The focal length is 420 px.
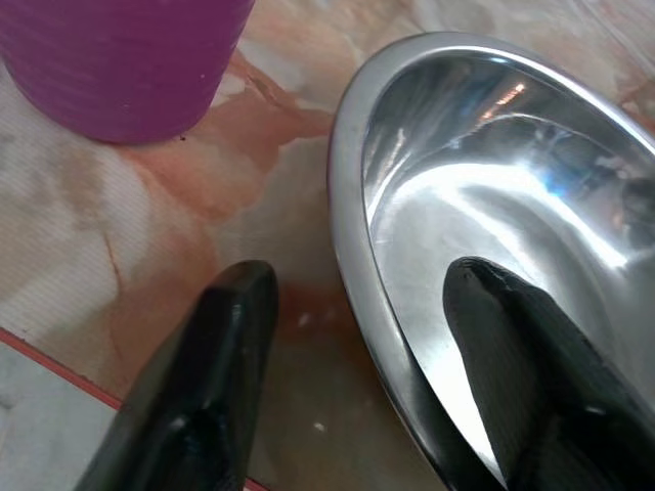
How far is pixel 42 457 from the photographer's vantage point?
8.5 centimetres

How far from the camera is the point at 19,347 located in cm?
9.1

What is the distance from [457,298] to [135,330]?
7.8 cm

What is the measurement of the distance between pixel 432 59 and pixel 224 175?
2.98 inches

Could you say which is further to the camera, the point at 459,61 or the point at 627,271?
the point at 627,271

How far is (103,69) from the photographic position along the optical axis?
0.091 meters

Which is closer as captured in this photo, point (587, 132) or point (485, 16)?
point (587, 132)

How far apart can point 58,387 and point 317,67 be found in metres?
0.146

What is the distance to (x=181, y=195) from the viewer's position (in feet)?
0.404

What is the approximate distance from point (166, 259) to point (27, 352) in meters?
0.037

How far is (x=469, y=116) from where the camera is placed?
0.155 m

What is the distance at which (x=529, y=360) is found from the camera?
66 millimetres

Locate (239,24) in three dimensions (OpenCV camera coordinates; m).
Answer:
(-0.023, -0.055, 0.103)

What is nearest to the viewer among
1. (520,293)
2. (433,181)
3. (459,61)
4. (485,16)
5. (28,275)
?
(520,293)

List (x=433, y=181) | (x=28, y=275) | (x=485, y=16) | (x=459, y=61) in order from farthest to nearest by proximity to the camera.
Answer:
(x=485, y=16), (x=433, y=181), (x=459, y=61), (x=28, y=275)

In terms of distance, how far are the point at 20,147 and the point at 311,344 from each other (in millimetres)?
93

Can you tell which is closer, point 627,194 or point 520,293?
point 520,293

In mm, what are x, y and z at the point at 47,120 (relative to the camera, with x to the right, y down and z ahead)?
(-79, -35, 115)

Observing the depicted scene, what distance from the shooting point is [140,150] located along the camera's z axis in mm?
124

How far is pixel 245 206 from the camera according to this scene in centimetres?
13.0

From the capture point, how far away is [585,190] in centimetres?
17.9

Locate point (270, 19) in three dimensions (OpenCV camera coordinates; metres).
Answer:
(-0.026, -0.098, 0.179)

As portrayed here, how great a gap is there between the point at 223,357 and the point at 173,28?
6.8cm
